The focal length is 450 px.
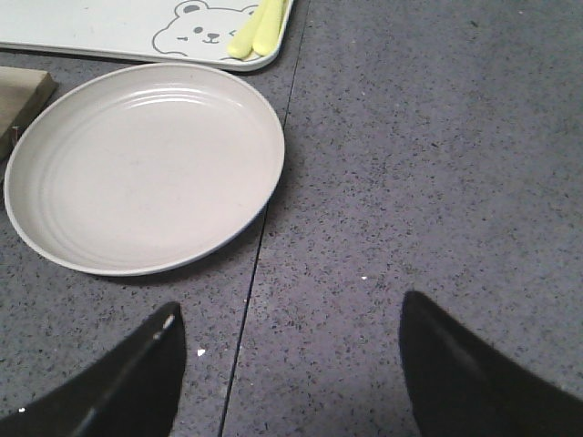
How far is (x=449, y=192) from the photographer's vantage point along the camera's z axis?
332mm

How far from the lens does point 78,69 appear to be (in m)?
0.43

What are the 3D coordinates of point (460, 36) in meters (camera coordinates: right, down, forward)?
(0.168, -0.167, 0.442)

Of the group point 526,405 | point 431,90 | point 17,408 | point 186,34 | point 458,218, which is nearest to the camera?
point 526,405

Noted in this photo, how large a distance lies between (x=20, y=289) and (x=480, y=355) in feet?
0.99

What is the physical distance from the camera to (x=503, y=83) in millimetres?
400

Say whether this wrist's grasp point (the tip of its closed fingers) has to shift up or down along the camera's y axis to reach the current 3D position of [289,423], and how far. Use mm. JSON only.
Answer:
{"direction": "down", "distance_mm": 85}

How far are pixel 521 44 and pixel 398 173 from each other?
21.0cm

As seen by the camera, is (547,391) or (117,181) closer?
(547,391)

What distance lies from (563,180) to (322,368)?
0.750 feet

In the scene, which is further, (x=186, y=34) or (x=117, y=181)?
(x=186, y=34)

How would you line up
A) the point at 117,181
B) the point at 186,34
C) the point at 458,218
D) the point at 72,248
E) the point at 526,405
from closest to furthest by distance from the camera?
the point at 526,405, the point at 72,248, the point at 458,218, the point at 117,181, the point at 186,34

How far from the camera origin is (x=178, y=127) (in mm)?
373

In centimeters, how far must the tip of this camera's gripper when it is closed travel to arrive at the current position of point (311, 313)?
16.8

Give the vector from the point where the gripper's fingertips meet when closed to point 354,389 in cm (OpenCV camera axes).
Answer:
(3.4, 7.0, 13.8)

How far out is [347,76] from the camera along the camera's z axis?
410mm

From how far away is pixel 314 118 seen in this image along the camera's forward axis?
1.248 feet

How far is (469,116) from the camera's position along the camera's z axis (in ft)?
1.24

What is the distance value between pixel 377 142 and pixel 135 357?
1.004 feet

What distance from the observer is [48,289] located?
0.30 meters

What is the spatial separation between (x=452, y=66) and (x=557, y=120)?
0.333 feet

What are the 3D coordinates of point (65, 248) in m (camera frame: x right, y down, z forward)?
(-0.147, 0.026, 0.297)

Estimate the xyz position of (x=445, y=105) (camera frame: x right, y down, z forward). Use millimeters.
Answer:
(135, -88, 386)

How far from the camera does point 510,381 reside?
74 millimetres

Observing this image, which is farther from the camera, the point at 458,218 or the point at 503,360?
the point at 458,218

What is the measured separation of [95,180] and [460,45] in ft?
1.16

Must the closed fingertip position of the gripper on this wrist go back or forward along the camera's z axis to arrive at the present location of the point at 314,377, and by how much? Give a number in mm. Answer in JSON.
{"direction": "forward", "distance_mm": 142}
